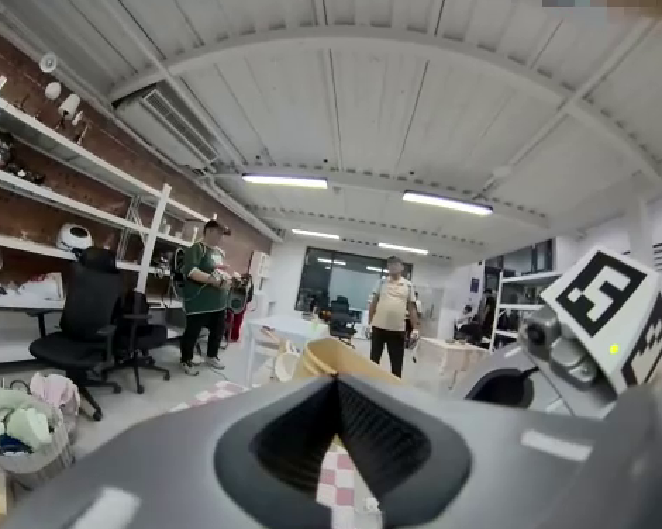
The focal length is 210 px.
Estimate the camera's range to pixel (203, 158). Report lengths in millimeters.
~2273 millimeters
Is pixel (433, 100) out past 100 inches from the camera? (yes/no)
no
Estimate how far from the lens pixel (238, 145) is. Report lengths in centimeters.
~246.5 centimeters
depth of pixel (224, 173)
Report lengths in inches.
~113.1 inches
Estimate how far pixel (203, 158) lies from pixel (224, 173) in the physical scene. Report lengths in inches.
~23.6 inches
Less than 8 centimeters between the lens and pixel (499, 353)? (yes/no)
no
